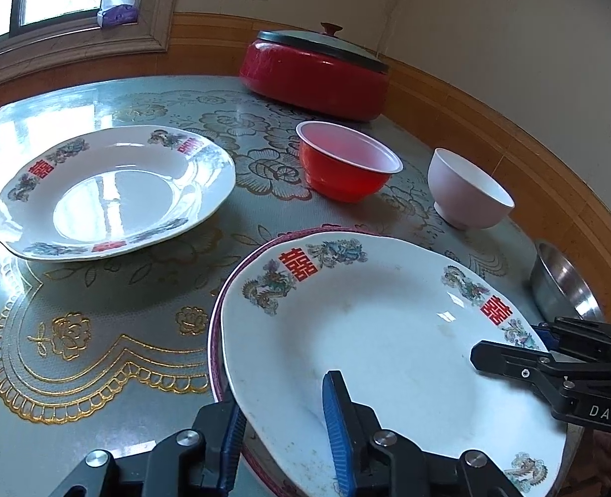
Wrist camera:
Which of the spot at <186, 48> and the white bowl at <468, 191> is the camera farther from?
=> spot at <186, 48>
Which of the matching plate at <113, 196> and the red lidded cooker at <317, 72> is the camera farther from?
=> red lidded cooker
Which of the spot at <315, 201> and the spot at <94, 419> is the camera farther from?
=> spot at <315, 201>
Which of the spot at <154, 107> and the spot at <387, 363> is the camera farther from?
=> spot at <154, 107>
